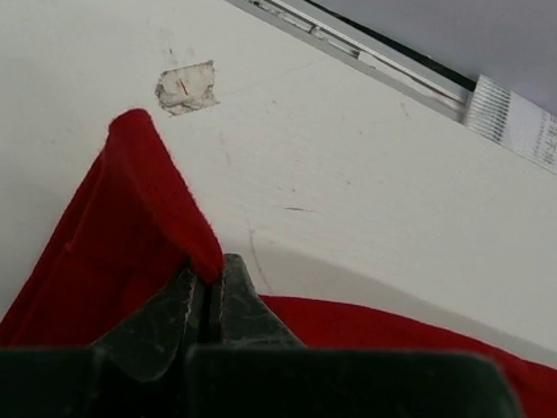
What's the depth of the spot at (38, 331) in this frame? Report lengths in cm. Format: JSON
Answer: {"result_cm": 17.6}
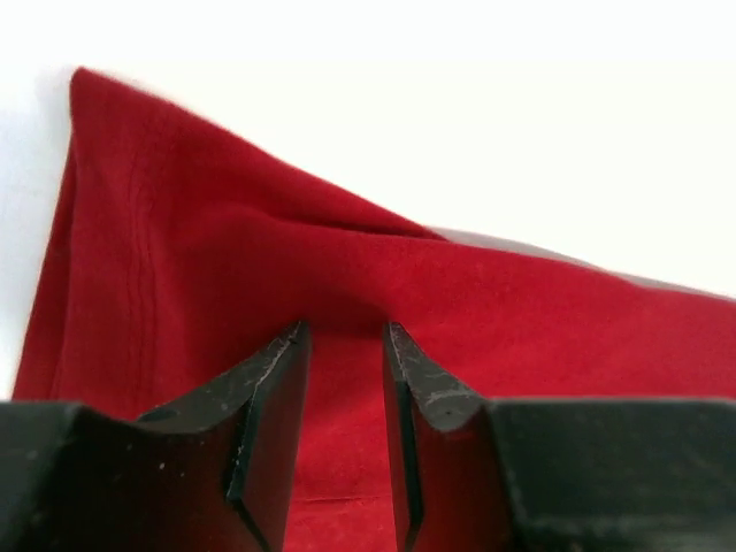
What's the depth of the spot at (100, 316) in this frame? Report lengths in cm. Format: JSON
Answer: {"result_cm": 12.9}
